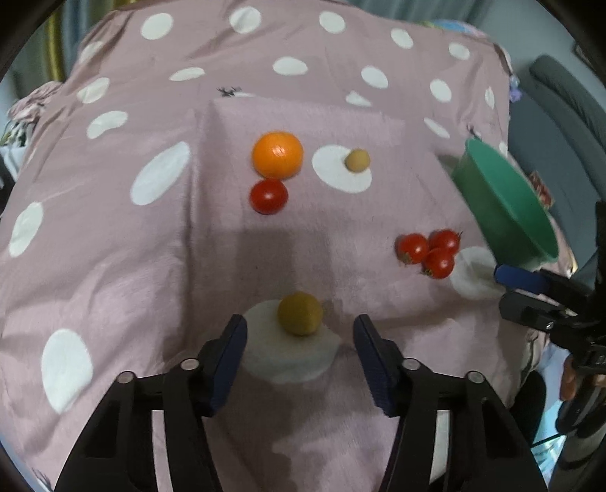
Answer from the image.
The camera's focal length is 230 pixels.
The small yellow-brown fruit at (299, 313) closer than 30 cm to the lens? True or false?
True.

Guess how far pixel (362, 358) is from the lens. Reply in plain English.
Roughly 9.6 cm.

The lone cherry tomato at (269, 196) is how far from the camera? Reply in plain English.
17.4 cm or so.

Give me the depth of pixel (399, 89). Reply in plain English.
Approximately 40.8 cm.

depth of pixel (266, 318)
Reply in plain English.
Somewhere near 14.8 cm.

